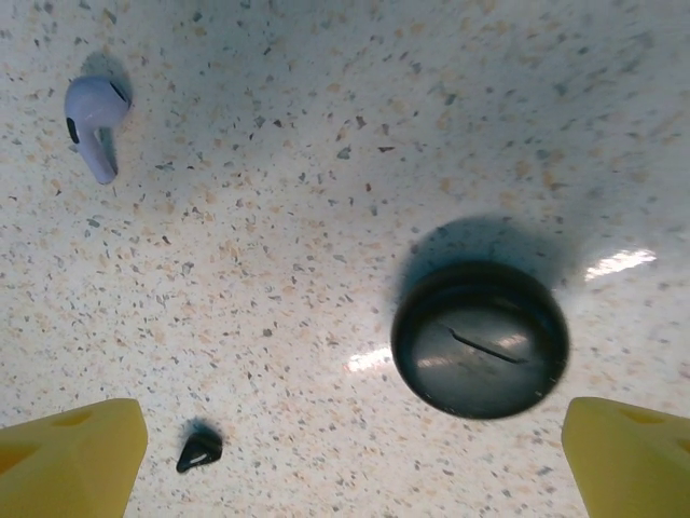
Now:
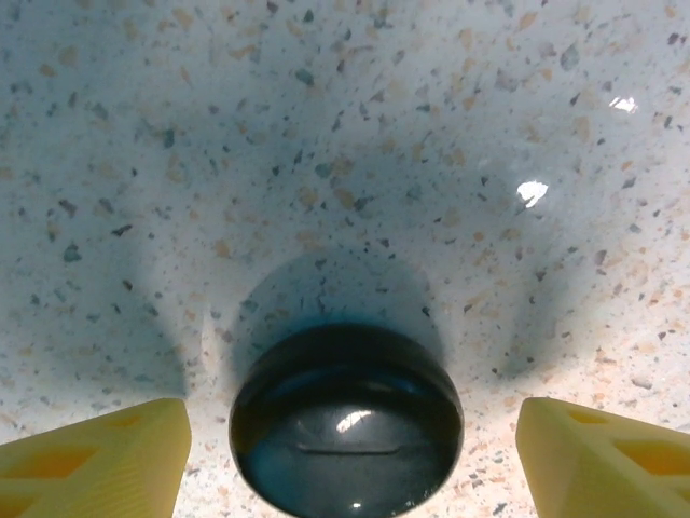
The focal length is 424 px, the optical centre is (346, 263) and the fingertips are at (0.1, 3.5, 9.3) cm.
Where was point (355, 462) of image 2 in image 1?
[488, 358]
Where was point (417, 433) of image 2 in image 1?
[538, 354]
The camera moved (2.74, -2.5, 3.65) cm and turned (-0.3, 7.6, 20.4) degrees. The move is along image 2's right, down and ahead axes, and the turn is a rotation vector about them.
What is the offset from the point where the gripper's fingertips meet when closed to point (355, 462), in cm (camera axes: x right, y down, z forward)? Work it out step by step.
Match in image 1: (488, 358)
Lens distortion: small
Corrected for the turn = (488, 358) rotated by (0.3, -7.6, -20.4) degrees = (451, 309)
Shift in y = 309 - 462 = -153 px
Pixels from centre = 309 - 263 = 46 px
Depth = (focal length * move down - pixels from centre * move ahead) / shift = (424 * (-2.5) - 46 * 3.65) / (-153) = (-1060 - 167.9) / (-153) = -1227.9 / (-153) = 8.0 cm
Right of the camera = (x - centre x) * depth / focal length = (355 - 346) * 8.0 / 424 = 0.2 cm
Down from the camera = (y - centre y) * depth / focal length = (462 - 263) * 8.0 / 424 = 3.8 cm
From the fingertips = (right, down, depth) - fingertips = (0.2, 3.8, 8.0) - (0.1, 3.5, 9.3) = (0.1, 0.3, -1.3) cm
Between the fingers? yes
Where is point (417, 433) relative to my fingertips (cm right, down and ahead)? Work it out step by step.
Match in image 1: (538, 354)
Lens distortion: small
Corrected for the turn = (538, 354) rotated by (0.3, -7.6, -20.4) degrees = (492, 288)
Shift in y = 288 - 433 = -145 px
Pixels from centre = 288 - 263 = 25 px
Depth = (focal length * move down - pixels from centre * move ahead) / shift = (424 * (-2.5) - 25 * 3.65) / (-145) = (-1060 - 91.25) / (-145) = -1151.25 / (-145) = 7.9 cm
Right of the camera = (x - centre x) * depth / focal length = (417 - 346) * 7.9 / 424 = 1.3 cm
Down from the camera = (y - centre y) * depth / focal length = (433 - 263) * 7.9 / 424 = 3.2 cm
From the fingertips = (right, down, depth) - fingertips = (1.3, 3.2, 7.9) - (0.1, 3.5, 9.3) = (1.2, -0.3, -1.4) cm
Between the fingers? yes
